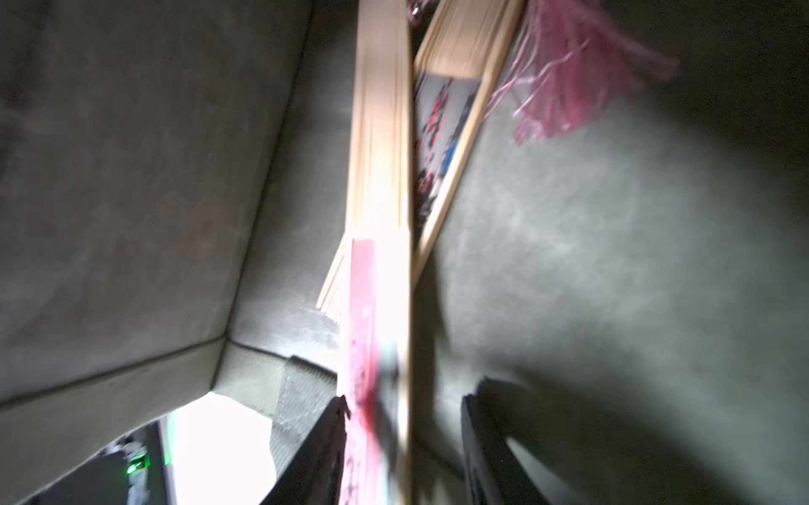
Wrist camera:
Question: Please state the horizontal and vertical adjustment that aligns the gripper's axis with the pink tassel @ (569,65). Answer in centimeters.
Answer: It's 4.9 centimetres right and 9.6 centimetres up in the gripper's frame.

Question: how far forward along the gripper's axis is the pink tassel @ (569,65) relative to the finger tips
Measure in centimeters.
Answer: Still 3.6 centimetres.

